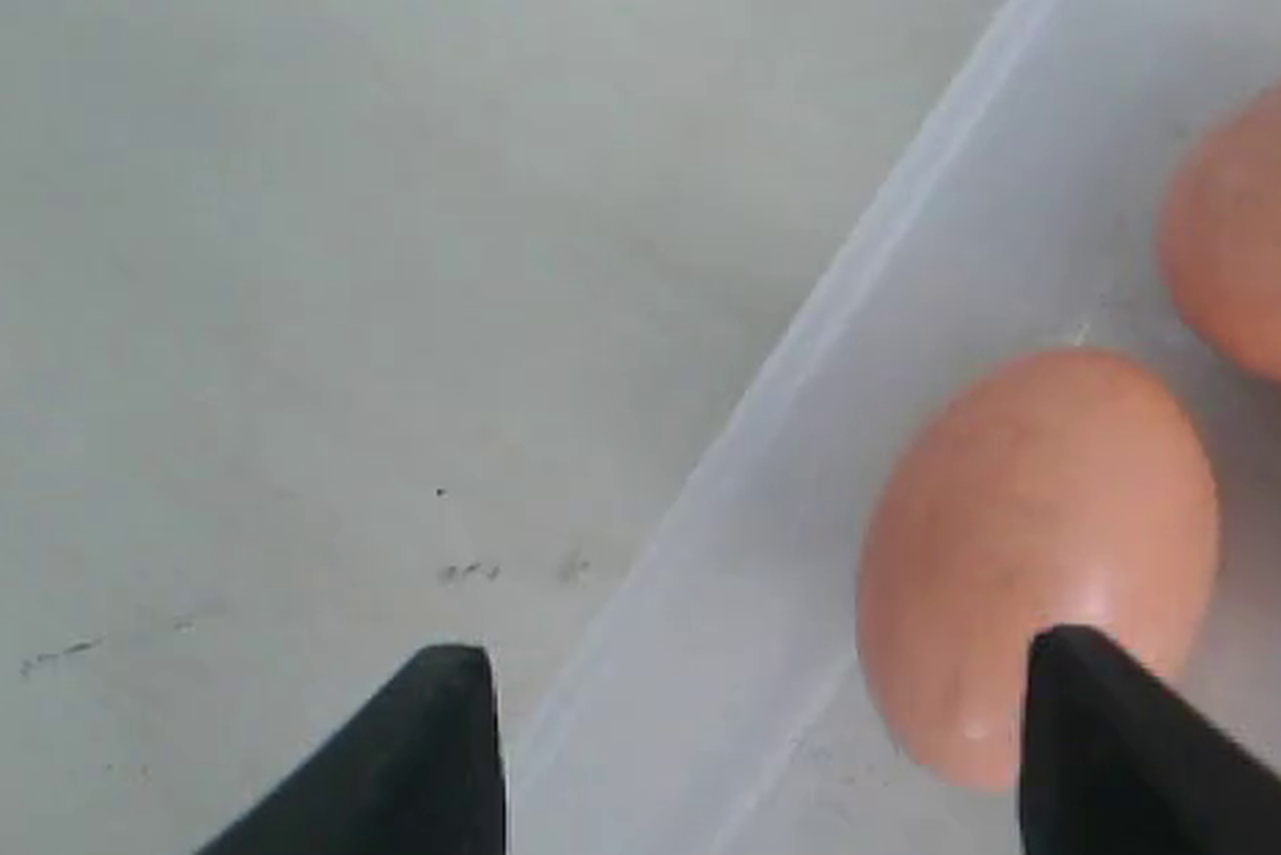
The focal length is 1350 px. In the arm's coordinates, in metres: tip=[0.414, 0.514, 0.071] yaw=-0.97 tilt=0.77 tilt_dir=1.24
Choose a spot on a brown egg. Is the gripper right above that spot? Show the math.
Brown egg: at (1045, 562)
Going straight down, the gripper lands at: (956, 729)
Offset right in the picture ≈ 0.013 m
Offset up in the picture ≈ 0.019 m
Picture right, in the arm's axes = (cos(yaw), sin(yaw)) = (cos(-0.97), sin(-0.97)) = (0.565, -0.825)
Picture up, in the arm's axes = (-sin(yaw), cos(yaw)) = (0.825, 0.565)
Move = offset right × picture right + offset up × picture up = 0.013 × (0.565, -0.825) + 0.019 × (0.825, 0.565) = (0.023, 0.000) m
Goal = tip + move = (0.414, 0.514) + (0.023, 0.000) = (0.437, 0.514) m
Distance to move = √(0.023² + 0.000²) = 0.023 m
Lined up (within 0.02 m)? 0.023 ≥ 0.02, so no
